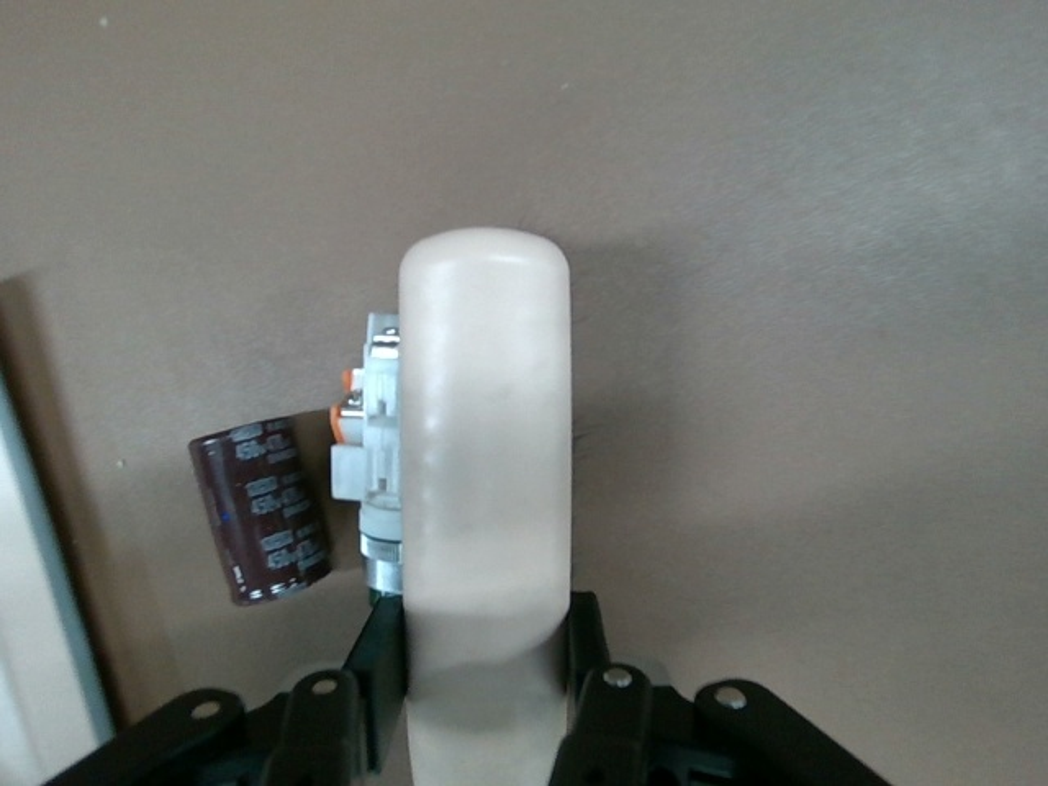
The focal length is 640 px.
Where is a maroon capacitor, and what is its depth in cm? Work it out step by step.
Pixel: (264, 511)
Opposite edges: (239, 426), (287, 593)
Span in pixels = √((287 - 239)² + (593 - 426)²) = 174 px
True span ≈ 5.0 cm
Distance from the camera = focal length · true span / span in pixels = 640 · 5.0 / 174 = 18.4 cm
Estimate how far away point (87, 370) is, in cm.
21.0
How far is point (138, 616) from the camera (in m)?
0.22
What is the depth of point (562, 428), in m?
0.14
